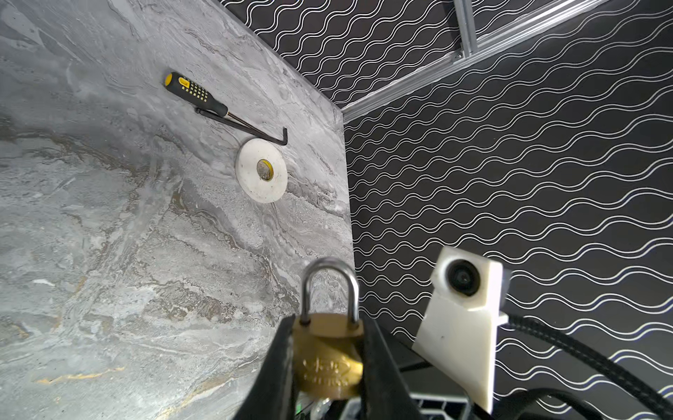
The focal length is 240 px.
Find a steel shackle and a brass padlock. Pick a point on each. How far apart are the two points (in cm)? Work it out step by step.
Steel shackle: at (305, 320), depth ≈ 8.4 cm
Brass padlock: at (326, 334), depth ≈ 7.9 cm
Gap in the image plane ≈ 0.8 cm
Depth gap = 8.4 − 7.9 = 0.5 cm
Straight-line distance = √(gap in the image plane² + depth gap²) = √(0.8² + 0.5²) = 0.9 cm
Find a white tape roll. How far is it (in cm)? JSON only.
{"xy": [260, 163], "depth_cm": 46.4}
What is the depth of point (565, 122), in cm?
49.1
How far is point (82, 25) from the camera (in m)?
0.281
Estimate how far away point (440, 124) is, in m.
0.658
